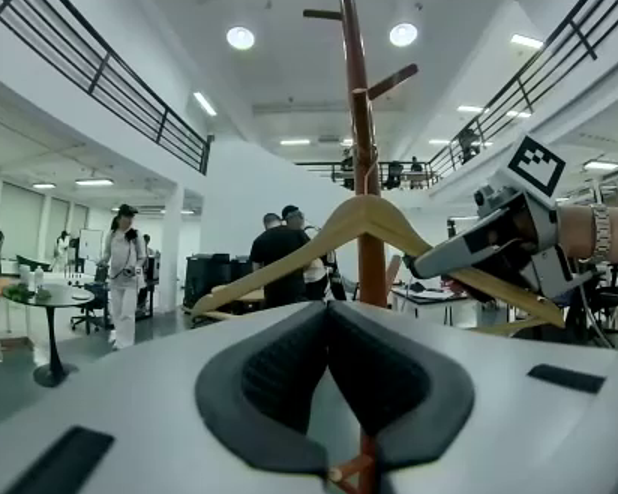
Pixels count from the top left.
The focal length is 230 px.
the point at (218, 281) depth value:
4.22 m.
closer: the point at (477, 243) or the point at (219, 29):
The point at (477, 243).
measured depth of the point at (344, 234):
0.26 m.
the point at (212, 243) observed depth:
4.94 m.
the point at (218, 281) distance from the point at (344, 234):
4.38 m.
measured depth of the point at (162, 281):
4.31 m.
the point at (119, 120) depth:
2.59 m.
